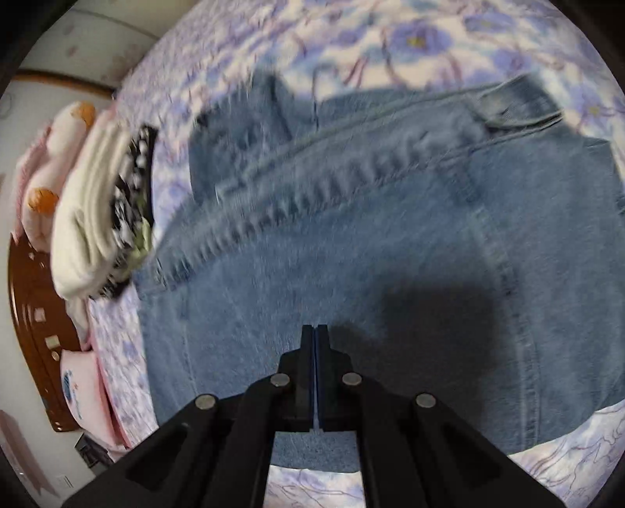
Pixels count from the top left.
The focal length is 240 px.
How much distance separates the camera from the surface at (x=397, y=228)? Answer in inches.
5.5 in

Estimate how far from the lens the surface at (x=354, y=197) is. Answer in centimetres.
15.1 cm

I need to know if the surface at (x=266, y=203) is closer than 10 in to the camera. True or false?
True

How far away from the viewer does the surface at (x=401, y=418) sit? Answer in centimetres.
6.3 cm

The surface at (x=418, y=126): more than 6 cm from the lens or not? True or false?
True

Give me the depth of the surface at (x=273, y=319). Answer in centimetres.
18.3 cm

